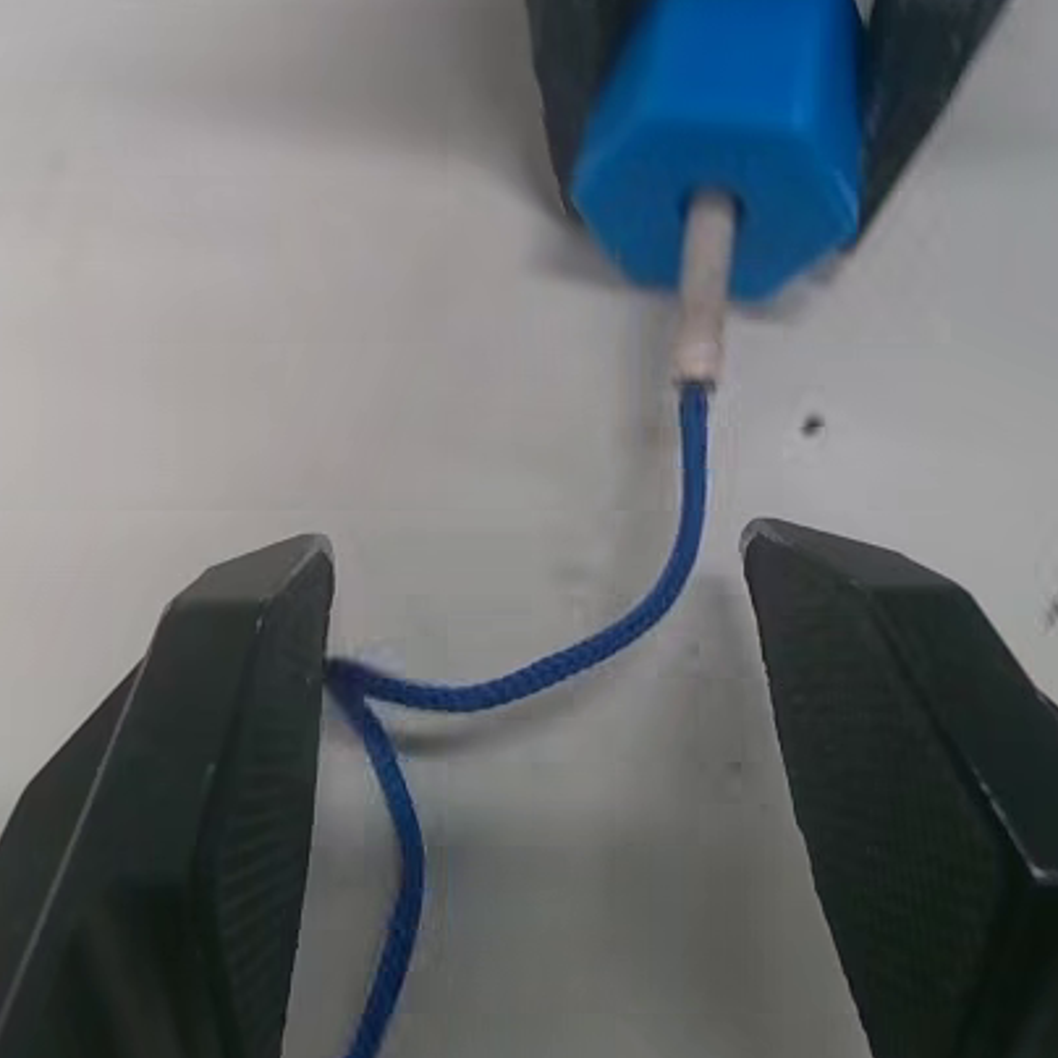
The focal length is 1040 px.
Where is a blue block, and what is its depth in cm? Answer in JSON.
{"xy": [729, 90], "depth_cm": 10.5}
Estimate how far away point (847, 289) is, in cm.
12.6
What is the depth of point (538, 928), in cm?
9.4
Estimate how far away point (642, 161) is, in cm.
10.9
